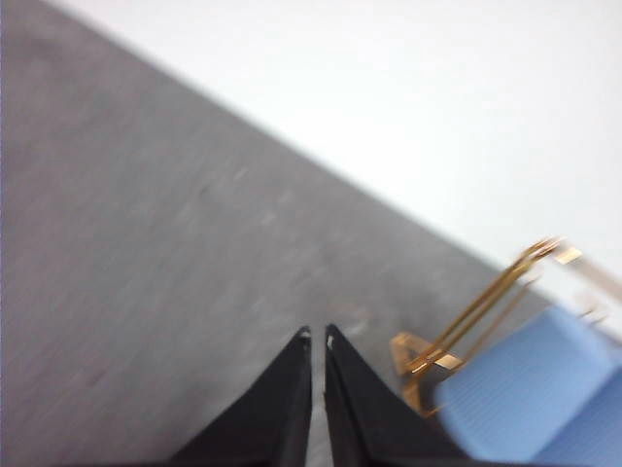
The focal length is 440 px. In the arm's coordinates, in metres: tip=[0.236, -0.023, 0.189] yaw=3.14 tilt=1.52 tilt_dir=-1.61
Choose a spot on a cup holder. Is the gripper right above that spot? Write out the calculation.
Cup holder: at (487, 302)
Spot straight below the gripper: below the picture
Gap right in the picture ≈ 0.183 m
Gap up in the picture ≈ 0.211 m
Picture right, in the arm's axes = (cos(yaw), sin(yaw)) = (cos(3.14), sin(3.14)) = (-1.000, 0.002)
Picture up, in the arm's axes = (-sin(yaw), cos(yaw)) = (-0.002, -1.000)
Move = gap right × picture right + gap up × picture up = 0.183 × (-1.000, 0.002) + 0.211 × (-0.002, -1.000) = (-0.183, -0.211) m
New position = tip + move = (0.236, -0.023) + (-0.183, -0.211) = (0.053, -0.234) m
Distance to move = √((-0.183)² + (-0.211)²) = 0.279 m
Lined up (within 0.02 m)? 0.279 ≥ 0.02, so no
